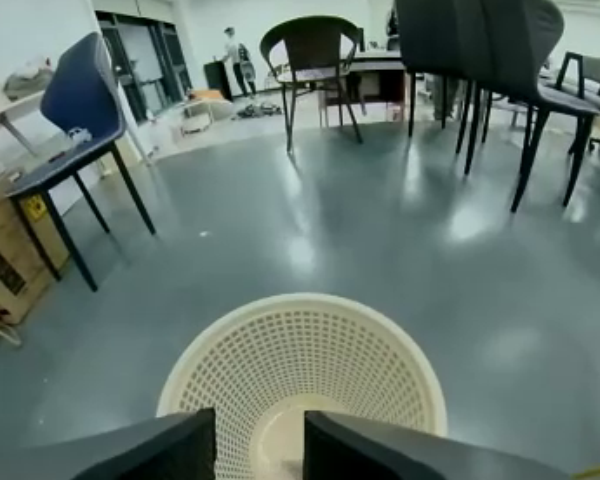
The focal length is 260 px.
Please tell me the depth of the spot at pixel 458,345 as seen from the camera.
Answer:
I'd estimate 21.1 inches.
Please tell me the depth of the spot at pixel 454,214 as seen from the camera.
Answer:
I'd estimate 36.5 inches.
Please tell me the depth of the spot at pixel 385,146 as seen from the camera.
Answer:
I'd estimate 59.5 inches.
